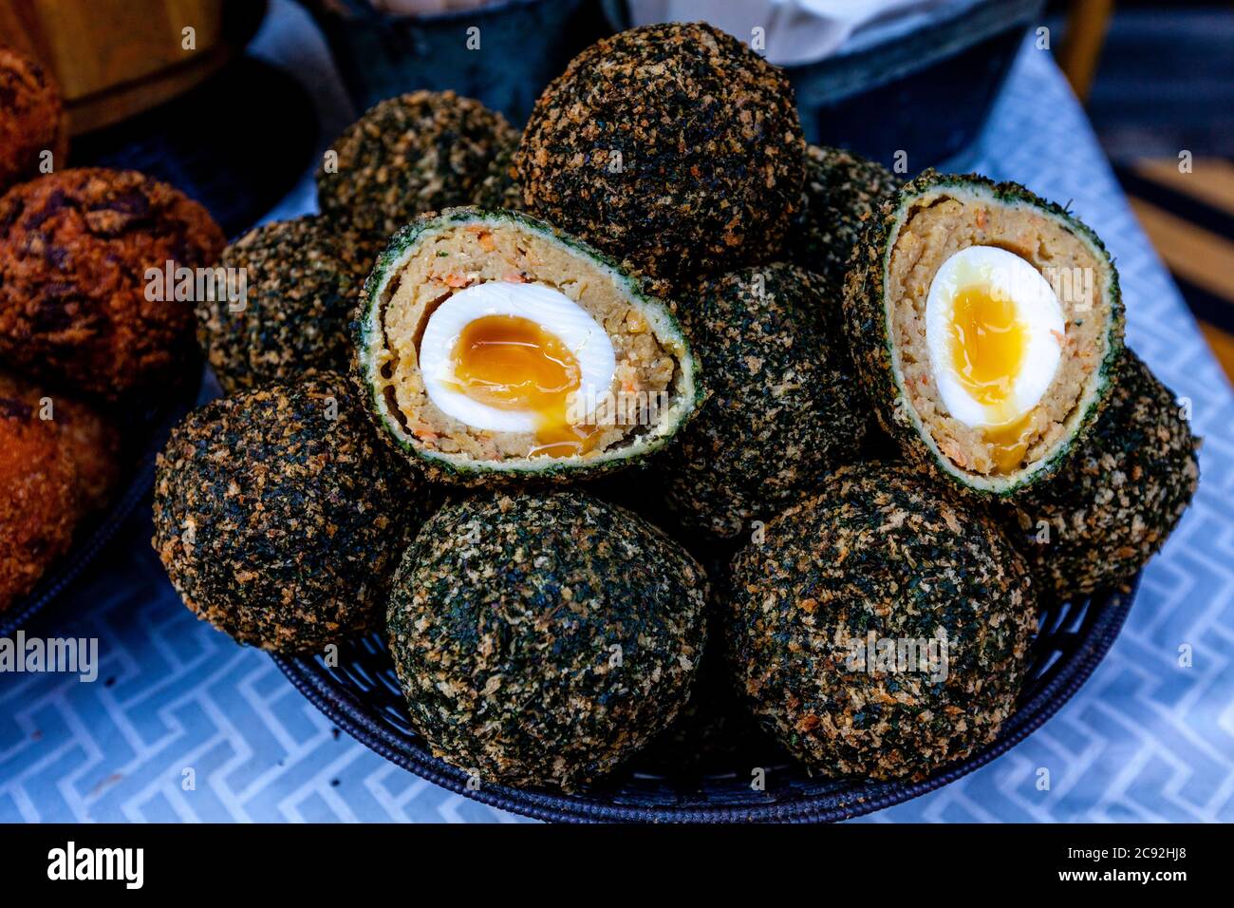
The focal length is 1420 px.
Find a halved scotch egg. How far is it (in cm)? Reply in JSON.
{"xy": [517, 351], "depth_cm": 38.5}
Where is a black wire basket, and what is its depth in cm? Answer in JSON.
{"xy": [687, 787], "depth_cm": 38.3}
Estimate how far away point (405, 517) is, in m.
0.397
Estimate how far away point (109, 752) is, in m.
0.443
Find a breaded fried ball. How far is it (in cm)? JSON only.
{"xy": [667, 151], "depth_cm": 38.4}
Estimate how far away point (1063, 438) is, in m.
0.382
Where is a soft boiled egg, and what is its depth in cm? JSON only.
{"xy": [518, 362], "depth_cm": 38.5}
